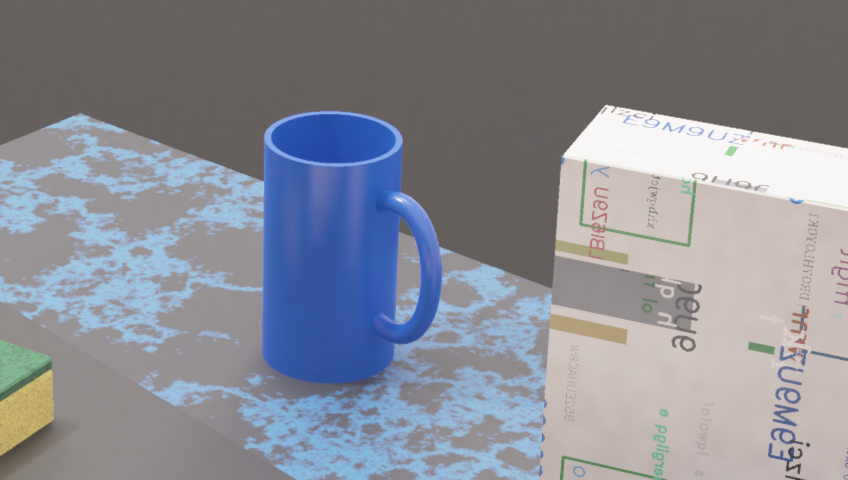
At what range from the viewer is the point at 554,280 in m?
0.982

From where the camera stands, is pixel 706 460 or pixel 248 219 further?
pixel 248 219

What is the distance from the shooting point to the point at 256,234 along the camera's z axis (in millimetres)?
1315

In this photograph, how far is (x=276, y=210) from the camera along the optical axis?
44.97 inches

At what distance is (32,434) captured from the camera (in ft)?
3.642

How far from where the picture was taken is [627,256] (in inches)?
38.01

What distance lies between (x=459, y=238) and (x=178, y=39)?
2.633 ft

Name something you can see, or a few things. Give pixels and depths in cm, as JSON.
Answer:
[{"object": "mug", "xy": [338, 248], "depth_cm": 113.8}]

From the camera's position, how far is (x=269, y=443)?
3.660 feet

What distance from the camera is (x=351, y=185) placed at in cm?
112.5

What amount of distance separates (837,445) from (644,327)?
0.295 feet

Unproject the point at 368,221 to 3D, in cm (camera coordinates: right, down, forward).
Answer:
(-2.6, -0.9, 113.7)

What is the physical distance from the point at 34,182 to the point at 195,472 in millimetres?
331

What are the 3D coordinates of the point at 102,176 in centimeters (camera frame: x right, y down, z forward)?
(-18.3, -3.6, 137.5)

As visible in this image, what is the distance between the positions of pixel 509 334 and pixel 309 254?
13.3 cm

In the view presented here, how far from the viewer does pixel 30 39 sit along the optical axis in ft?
12.275

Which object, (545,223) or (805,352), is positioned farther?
(545,223)
